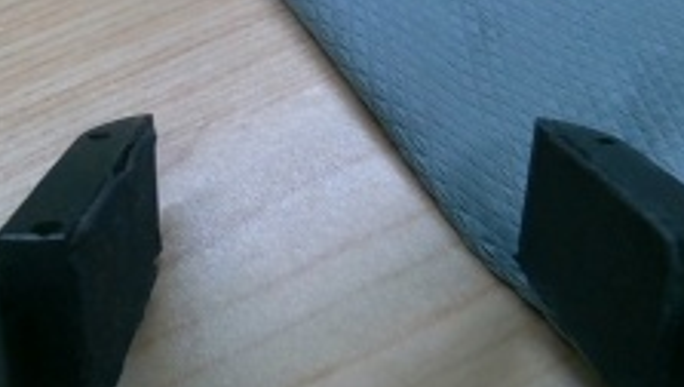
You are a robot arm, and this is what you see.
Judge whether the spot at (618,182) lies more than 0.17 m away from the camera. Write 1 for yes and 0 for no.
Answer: 0
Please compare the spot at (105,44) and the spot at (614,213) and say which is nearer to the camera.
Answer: the spot at (614,213)
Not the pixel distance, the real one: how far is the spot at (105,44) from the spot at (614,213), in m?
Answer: 0.092 m
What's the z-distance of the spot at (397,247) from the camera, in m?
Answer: 0.110 m
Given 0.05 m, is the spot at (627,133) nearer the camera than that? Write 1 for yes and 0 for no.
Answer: 0
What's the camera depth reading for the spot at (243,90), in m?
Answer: 0.120 m
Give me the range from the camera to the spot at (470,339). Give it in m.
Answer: 0.106 m
